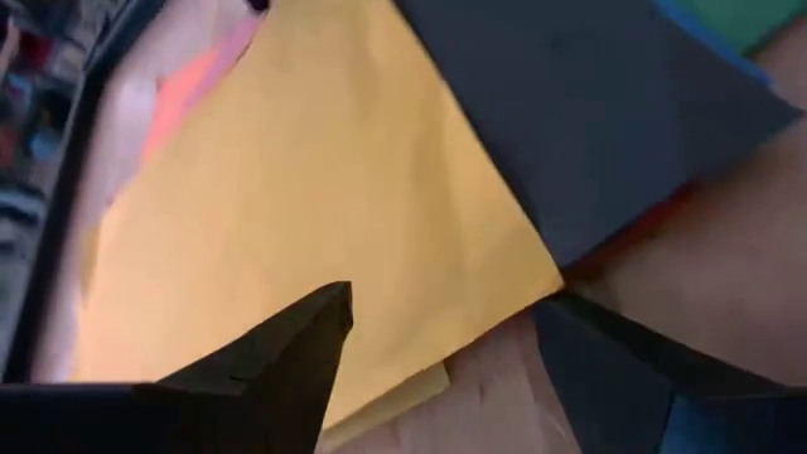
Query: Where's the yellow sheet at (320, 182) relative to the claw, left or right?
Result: Left.
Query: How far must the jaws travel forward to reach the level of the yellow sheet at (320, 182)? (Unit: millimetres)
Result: 63 millimetres.
